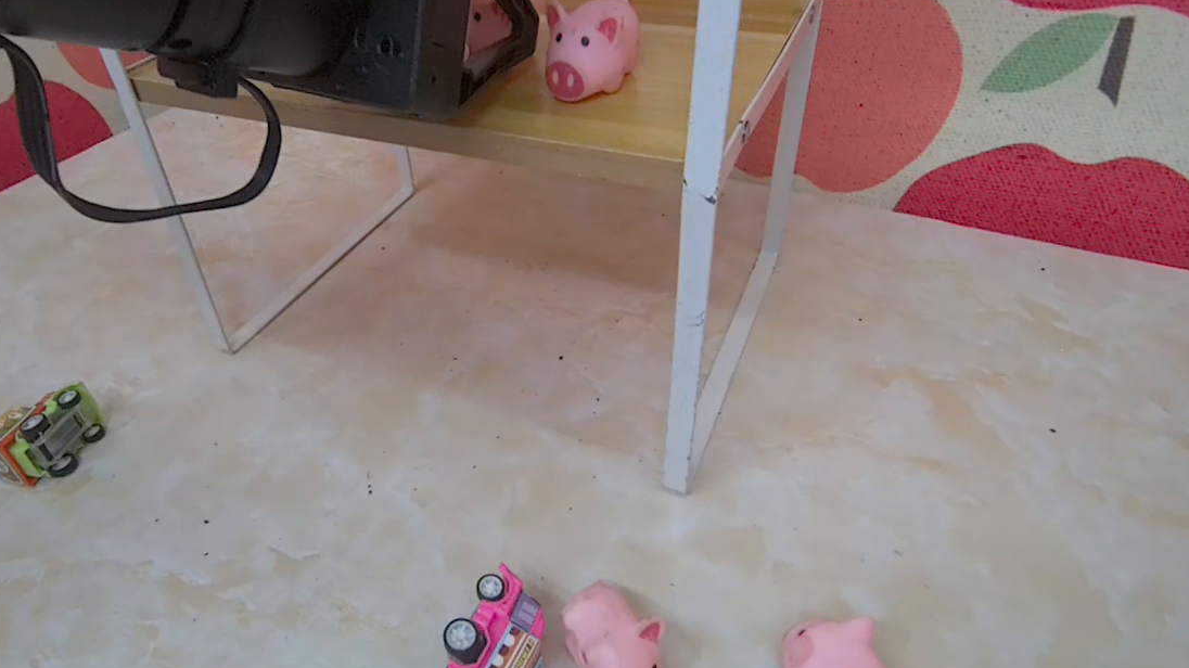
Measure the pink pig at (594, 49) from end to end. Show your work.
Physical size ~ 3.5 cm
Endpoints: (548, 49), (638, 49)
Size in the image = 638 - 548 = 90 px
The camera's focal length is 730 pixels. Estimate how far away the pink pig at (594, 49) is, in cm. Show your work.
Distance = focal length * physical size / size in the image = 730 * 3.5 / 90 = 28.4 cm
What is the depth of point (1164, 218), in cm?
45.1
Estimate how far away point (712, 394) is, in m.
0.397
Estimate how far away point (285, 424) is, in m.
0.406
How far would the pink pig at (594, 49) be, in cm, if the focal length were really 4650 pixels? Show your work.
Distance = focal length * physical size / size in the image = 4650 * 3.5 / 90 = 180.8 cm
